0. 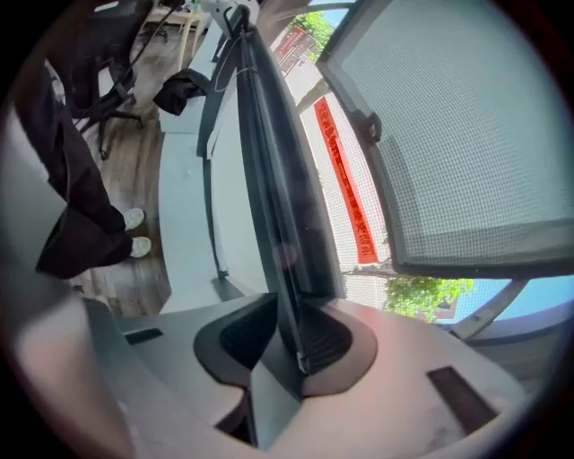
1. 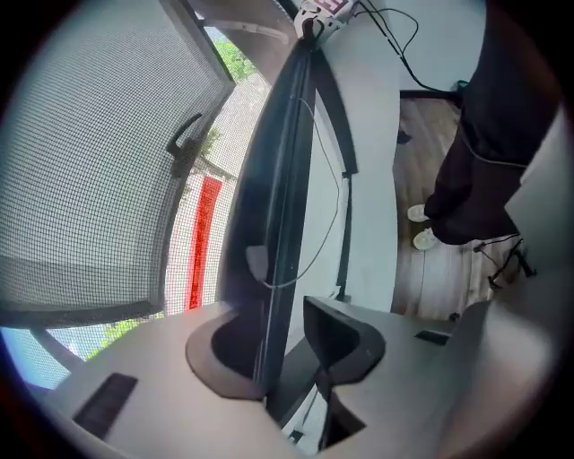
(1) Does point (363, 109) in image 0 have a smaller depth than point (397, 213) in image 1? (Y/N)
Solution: Y.
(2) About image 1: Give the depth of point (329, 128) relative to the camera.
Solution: About 58.9 cm.
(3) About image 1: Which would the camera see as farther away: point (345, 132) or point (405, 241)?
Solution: Point (405, 241).
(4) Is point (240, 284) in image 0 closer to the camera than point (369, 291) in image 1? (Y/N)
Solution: Y.
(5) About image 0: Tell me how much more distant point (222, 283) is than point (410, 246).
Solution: About 43.1 cm.
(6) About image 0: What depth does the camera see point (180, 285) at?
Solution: About 65.8 cm.
